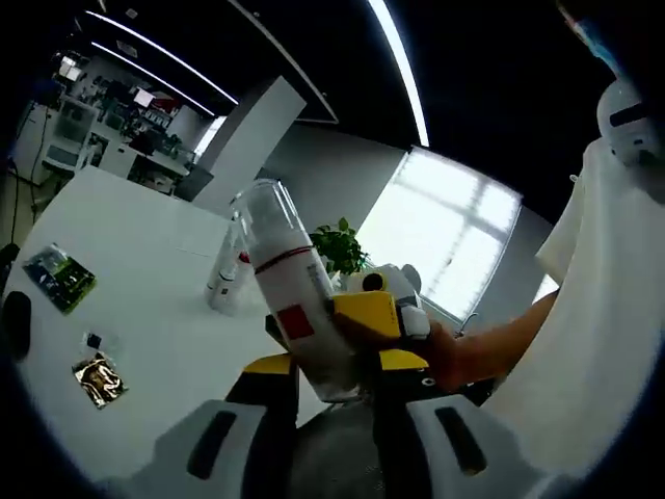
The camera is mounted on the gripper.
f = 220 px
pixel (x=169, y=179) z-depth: 2.44 m
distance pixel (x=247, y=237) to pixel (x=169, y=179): 3.53 m
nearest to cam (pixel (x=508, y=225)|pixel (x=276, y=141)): Pixel (x=508, y=225)
